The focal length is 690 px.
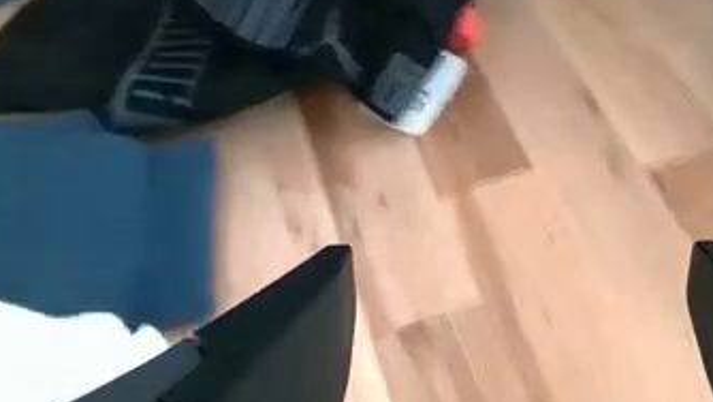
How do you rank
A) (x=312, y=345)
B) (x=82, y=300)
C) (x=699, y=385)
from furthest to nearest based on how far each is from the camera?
(x=82, y=300) → (x=699, y=385) → (x=312, y=345)

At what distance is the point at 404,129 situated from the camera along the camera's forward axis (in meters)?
0.315

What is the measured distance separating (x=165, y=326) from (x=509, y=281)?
12.9 centimetres

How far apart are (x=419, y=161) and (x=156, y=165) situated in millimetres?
110

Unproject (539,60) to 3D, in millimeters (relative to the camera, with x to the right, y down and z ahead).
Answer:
(90, -69, 329)

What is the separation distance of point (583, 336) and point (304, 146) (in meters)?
0.149

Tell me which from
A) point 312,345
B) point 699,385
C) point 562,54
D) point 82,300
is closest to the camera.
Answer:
point 312,345

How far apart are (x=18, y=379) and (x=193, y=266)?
0.082 meters

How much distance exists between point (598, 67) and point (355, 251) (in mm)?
149

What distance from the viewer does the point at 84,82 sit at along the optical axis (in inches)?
13.25

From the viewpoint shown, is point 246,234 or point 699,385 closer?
point 699,385

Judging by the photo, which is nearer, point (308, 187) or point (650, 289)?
point (650, 289)

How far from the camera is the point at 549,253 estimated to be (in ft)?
0.887

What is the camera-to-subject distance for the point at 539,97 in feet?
1.036

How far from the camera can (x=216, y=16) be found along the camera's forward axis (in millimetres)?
291

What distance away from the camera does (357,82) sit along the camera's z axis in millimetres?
314

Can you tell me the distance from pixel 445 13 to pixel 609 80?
0.086m

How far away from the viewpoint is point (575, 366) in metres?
0.244

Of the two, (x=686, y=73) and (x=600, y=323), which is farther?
(x=686, y=73)

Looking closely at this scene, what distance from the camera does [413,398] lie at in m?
0.249

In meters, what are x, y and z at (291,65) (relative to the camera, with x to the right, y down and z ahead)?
(-0.028, -0.061, 0.312)

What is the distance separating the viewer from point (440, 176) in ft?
0.984

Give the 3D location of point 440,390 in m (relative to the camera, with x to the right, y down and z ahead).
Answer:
(0.031, 0.067, 0.249)
